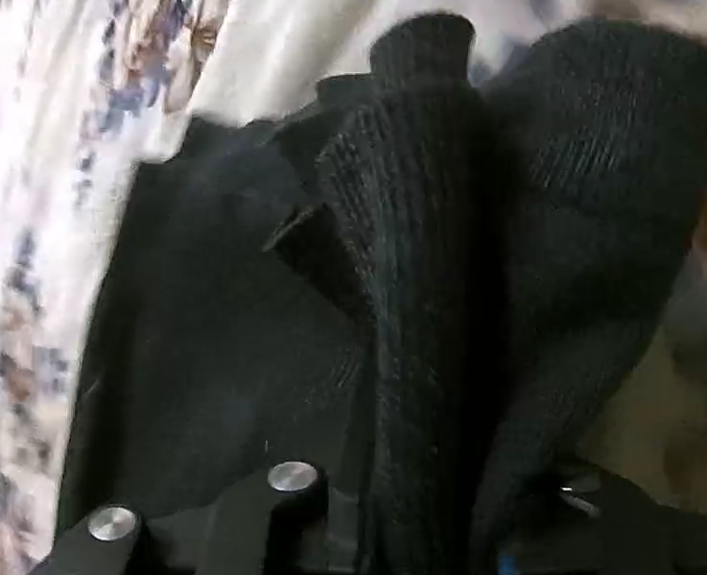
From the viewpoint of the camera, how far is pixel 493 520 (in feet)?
0.269

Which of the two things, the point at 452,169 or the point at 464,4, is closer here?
the point at 452,169

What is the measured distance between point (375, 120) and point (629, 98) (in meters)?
0.043

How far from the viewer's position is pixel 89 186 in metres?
0.385

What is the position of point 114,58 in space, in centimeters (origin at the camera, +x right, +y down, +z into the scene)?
(-17.6, -15.5, 37.0)

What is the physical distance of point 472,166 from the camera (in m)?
0.093

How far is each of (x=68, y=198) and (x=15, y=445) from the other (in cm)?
30.2

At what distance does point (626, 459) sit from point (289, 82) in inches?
7.69

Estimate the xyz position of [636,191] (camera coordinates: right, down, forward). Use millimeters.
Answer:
(46, -15, 87)

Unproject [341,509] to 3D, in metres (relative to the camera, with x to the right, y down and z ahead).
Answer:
(-0.003, 0.034, 0.086)

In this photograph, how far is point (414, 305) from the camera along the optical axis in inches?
3.50

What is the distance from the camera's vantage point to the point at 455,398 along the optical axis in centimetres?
8.7

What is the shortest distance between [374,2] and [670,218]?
0.164 metres

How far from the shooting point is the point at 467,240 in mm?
91

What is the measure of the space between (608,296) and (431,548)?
0.049 meters

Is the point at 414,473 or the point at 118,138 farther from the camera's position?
the point at 118,138

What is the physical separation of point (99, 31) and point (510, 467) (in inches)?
17.47

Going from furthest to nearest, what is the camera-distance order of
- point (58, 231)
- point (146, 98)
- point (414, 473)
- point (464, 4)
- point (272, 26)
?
point (58, 231) > point (146, 98) > point (272, 26) > point (464, 4) > point (414, 473)

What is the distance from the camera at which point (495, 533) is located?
8.1 centimetres

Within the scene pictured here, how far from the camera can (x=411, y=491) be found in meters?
0.084

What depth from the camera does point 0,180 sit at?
1.948ft

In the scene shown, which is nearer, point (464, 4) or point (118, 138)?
point (464, 4)

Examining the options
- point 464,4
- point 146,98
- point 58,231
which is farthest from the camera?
point 58,231
